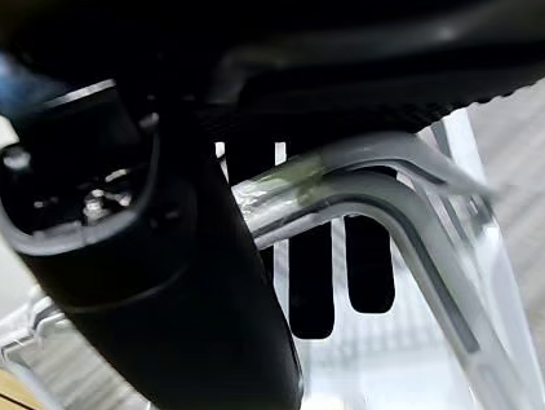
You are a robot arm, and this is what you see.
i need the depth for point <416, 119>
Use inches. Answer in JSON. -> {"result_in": 3.0}
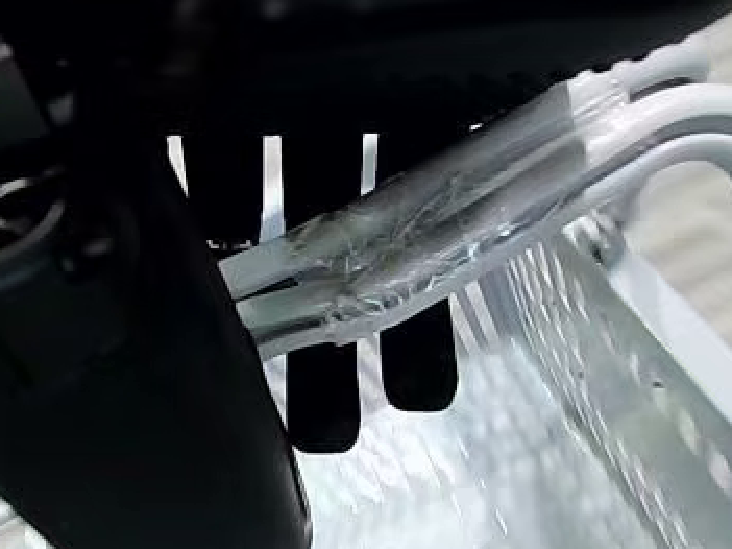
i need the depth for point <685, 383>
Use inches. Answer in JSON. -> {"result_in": 8.8}
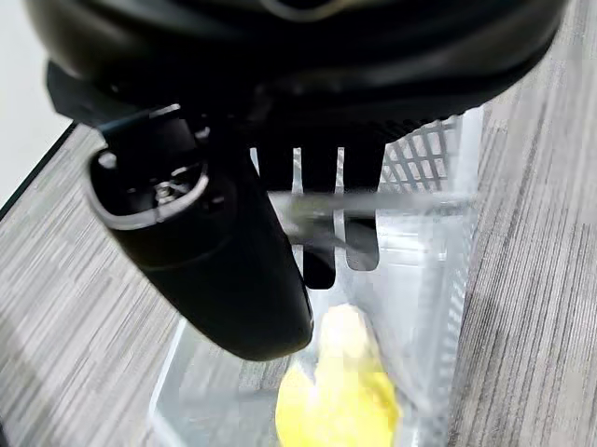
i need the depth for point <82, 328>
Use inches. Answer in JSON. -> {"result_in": 37.9}
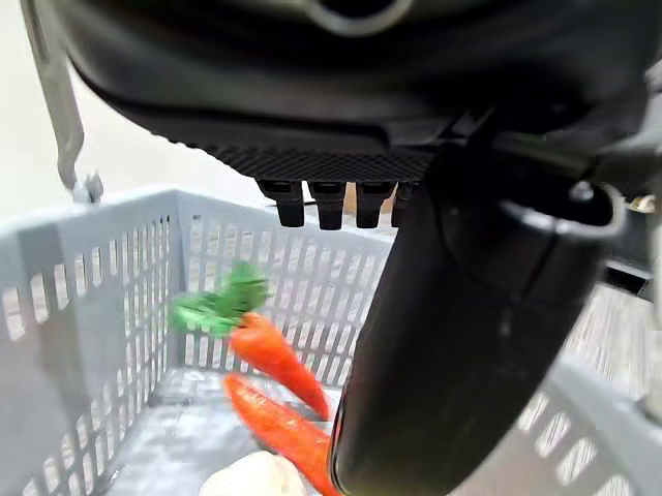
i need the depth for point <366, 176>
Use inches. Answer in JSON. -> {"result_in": 3.2}
